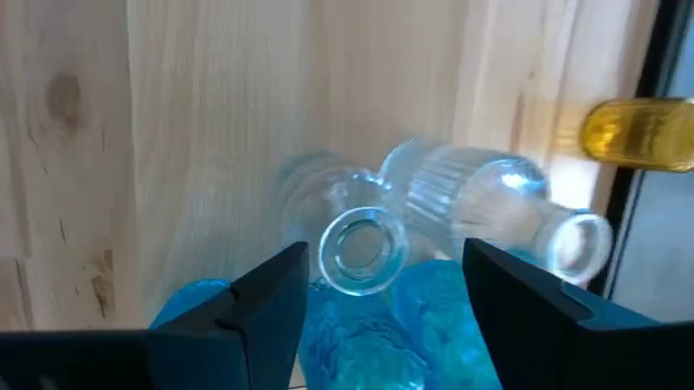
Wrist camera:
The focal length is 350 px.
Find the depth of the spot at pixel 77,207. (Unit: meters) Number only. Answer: 0.225
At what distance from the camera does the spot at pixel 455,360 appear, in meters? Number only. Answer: 0.174
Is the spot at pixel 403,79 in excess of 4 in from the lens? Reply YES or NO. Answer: YES.
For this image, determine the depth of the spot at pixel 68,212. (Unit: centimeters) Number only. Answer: 22.4
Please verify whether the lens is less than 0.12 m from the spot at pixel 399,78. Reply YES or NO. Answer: NO.
